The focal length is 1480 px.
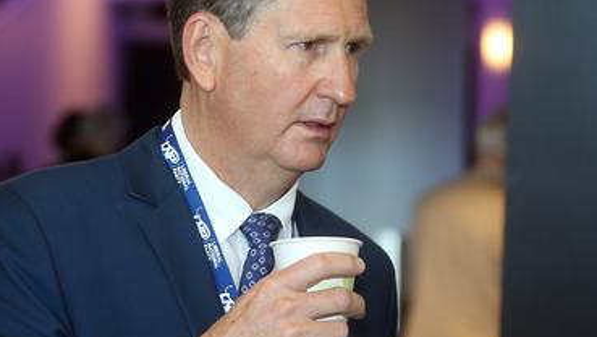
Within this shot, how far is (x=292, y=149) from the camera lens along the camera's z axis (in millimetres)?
2378

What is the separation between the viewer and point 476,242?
5480 mm

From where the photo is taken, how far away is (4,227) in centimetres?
224

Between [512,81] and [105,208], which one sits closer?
[105,208]

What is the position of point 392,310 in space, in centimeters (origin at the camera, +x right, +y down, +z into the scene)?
(17, 25, 265)

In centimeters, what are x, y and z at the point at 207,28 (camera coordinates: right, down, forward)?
(-15, -23, 244)

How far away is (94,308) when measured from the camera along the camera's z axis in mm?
2230

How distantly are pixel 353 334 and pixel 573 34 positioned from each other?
0.82m

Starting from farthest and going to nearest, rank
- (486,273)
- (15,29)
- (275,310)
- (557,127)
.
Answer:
1. (15,29)
2. (486,273)
3. (557,127)
4. (275,310)

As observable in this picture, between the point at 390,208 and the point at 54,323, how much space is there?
157 inches

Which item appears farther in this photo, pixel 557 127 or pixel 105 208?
pixel 557 127

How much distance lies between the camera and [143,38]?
15.5 m

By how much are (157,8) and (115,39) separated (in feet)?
1.92

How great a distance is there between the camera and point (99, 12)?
49.0ft

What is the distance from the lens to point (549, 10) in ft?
9.64

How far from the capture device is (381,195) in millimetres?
6052

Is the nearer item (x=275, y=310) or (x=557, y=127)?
(x=275, y=310)

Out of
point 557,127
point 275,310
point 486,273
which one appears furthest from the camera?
point 486,273

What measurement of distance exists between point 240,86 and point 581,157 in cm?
86

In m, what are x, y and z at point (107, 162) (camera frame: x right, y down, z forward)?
(-0.31, -0.01, 2.41)

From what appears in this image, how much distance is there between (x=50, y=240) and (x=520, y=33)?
1.15 metres

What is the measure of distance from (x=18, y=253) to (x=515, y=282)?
1161 millimetres

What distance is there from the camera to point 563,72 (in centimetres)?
294
